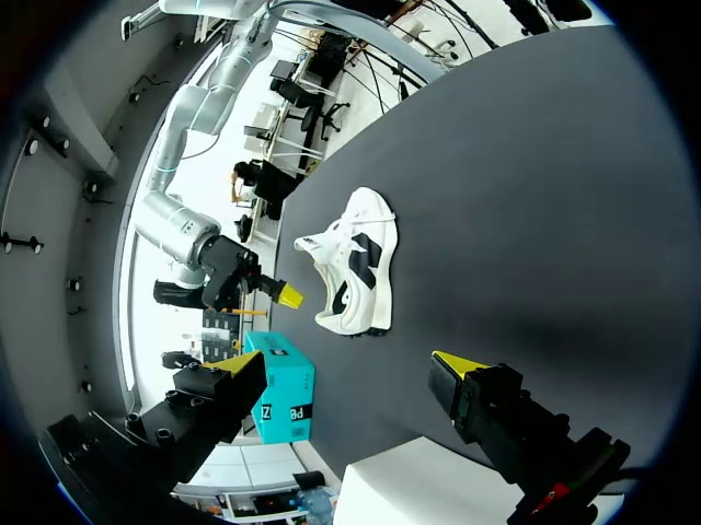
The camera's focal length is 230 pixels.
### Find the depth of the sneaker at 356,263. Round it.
roughly 38 cm

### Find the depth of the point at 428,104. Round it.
roughly 37 cm

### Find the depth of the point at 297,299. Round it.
roughly 37 cm

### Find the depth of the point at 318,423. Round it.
roughly 57 cm

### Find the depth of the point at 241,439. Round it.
roughly 244 cm

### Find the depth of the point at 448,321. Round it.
roughly 30 cm

